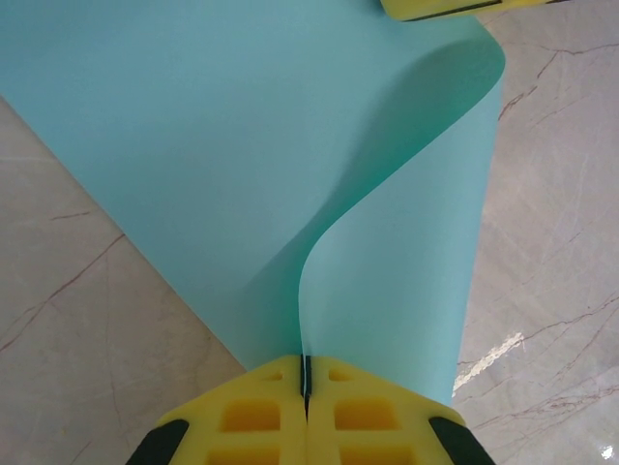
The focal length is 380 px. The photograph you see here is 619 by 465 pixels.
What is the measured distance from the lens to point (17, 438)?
0.08 metres

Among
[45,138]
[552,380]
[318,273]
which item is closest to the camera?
[45,138]

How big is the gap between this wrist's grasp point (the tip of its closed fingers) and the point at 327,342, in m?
0.01

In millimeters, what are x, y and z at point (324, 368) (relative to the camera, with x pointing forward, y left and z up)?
(81, -4, -29)

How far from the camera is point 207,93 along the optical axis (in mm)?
79

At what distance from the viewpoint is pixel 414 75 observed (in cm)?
9.3

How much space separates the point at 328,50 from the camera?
0.281 feet

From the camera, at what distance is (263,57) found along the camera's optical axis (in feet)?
0.27

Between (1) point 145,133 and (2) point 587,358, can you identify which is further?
(2) point 587,358

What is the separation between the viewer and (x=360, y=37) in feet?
0.29

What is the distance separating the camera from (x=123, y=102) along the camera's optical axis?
7.4 centimetres

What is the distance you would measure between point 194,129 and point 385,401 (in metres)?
0.07

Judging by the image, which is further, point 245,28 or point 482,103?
point 482,103

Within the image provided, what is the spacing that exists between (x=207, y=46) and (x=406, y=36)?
0.05 metres

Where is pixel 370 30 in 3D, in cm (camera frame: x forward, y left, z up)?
(8.8, -1.6, 4.7)

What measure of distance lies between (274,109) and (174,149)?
0.02 m

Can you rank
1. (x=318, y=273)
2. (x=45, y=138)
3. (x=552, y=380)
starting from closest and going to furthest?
(x=45, y=138), (x=318, y=273), (x=552, y=380)

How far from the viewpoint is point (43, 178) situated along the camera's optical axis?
7.2cm

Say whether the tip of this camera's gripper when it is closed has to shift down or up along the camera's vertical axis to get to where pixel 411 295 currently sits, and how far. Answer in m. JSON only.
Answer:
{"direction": "up", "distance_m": 0.019}

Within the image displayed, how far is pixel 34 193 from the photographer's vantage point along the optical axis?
0.07 meters

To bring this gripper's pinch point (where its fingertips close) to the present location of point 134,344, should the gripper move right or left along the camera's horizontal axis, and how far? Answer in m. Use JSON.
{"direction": "left", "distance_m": 0.038}

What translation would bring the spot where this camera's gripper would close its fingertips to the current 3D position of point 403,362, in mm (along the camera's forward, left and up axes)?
(10, -26, 0)

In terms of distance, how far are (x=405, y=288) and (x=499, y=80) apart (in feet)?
0.20

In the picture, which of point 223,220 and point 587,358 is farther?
point 587,358

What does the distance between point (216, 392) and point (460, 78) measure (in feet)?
0.31

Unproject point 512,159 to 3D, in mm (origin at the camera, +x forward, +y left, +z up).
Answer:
(107, -59, 21)

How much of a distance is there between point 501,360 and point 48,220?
0.413ft
